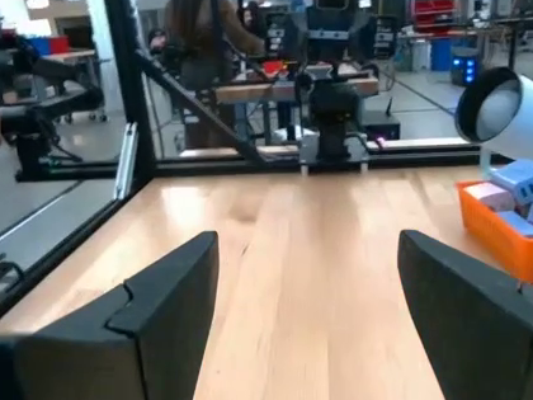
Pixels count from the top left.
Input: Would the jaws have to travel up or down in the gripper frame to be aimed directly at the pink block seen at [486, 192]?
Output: Down.
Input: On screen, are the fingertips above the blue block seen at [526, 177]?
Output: No.
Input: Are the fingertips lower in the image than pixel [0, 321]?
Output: No.
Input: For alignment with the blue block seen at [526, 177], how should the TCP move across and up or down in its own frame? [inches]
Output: Right 10.4 in, then down 3.9 in.
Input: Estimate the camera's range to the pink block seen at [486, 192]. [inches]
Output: 18.3 in.
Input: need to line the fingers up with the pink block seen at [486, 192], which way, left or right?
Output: Right.
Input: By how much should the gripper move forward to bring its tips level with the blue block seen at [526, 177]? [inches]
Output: 12.9 in.
